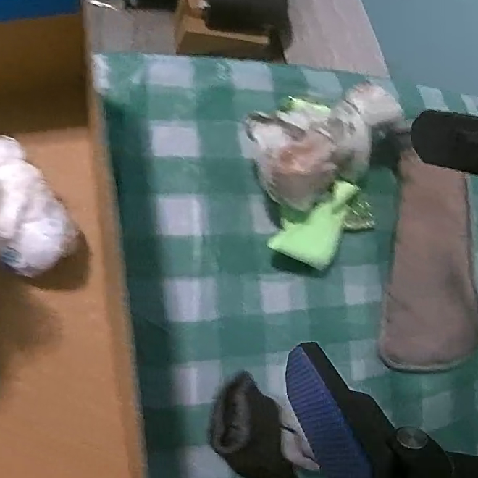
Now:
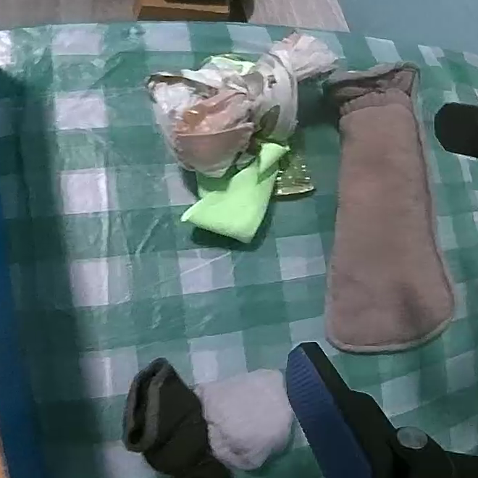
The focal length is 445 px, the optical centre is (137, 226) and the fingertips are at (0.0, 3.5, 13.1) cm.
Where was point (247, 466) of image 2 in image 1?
[314, 469]
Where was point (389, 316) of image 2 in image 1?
[432, 339]
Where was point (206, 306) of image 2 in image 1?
[283, 325]
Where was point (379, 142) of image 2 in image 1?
[433, 186]
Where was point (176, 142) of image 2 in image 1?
[272, 178]
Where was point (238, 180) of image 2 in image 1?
[316, 214]
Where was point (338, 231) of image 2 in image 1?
[395, 262]
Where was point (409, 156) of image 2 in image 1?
[457, 199]
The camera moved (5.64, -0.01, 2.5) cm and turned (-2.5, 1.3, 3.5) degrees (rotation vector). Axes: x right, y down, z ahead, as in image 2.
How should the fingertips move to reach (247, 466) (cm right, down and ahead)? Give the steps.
In image 1: (314, 469)
Lens distortion: too large to triangulate
Estimated depth: about 22.4 cm
Right of the camera: about 6.3 cm
Down from the camera: about 13.9 cm
Offset = (right, down, depth) - fingertips = (6.3, 13.9, 22.4) - (0.0, 3.5, 13.1) = (6.3, 10.4, 9.3) cm
Would the fingertips close on that exact spot? no
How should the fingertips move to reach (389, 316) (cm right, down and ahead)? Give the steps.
In image 1: (432, 339)
Lens distortion: too large to triangulate
Estimated depth: about 27.0 cm
Right of the camera: about 17.6 cm
Down from the camera: about 6.3 cm
Offset = (right, down, depth) - fingertips = (17.6, 6.3, 27.0) - (0.0, 3.5, 13.1) = (17.6, 2.8, 13.9) cm
Would the fingertips close on that exact spot? no
